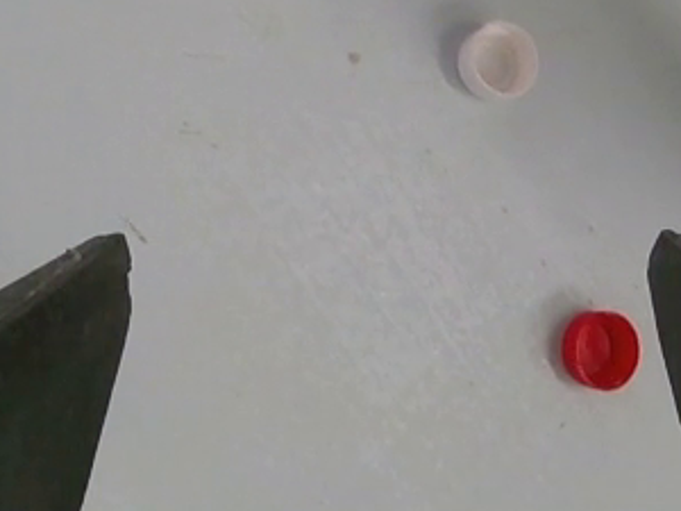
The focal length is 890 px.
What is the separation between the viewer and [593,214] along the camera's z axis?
14.74 inches

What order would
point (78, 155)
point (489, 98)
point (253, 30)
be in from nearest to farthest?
point (78, 155) → point (253, 30) → point (489, 98)

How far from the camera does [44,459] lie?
0.404 ft

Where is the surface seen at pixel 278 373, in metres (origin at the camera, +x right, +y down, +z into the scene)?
(-0.022, 0.041, 0.325)

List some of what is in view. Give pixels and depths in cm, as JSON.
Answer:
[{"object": "red cap", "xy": [600, 348], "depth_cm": 37.1}, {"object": "white cap", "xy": [498, 57], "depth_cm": 35.5}]

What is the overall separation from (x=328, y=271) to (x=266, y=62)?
8.1 centimetres

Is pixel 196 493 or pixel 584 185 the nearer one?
pixel 196 493

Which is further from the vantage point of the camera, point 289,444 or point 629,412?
point 629,412

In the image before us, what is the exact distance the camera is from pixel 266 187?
1.068ft

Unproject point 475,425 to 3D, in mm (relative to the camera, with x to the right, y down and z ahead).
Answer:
(53, 65, 352)

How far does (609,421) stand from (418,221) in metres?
0.12

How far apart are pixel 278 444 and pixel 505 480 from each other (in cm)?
9.4

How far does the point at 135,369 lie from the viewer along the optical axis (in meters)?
0.31

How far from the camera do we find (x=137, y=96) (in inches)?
12.22

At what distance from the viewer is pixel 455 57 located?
35.4 centimetres

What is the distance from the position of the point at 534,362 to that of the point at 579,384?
2.4 cm

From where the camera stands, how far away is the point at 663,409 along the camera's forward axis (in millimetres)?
384

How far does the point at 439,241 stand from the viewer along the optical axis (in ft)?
1.15
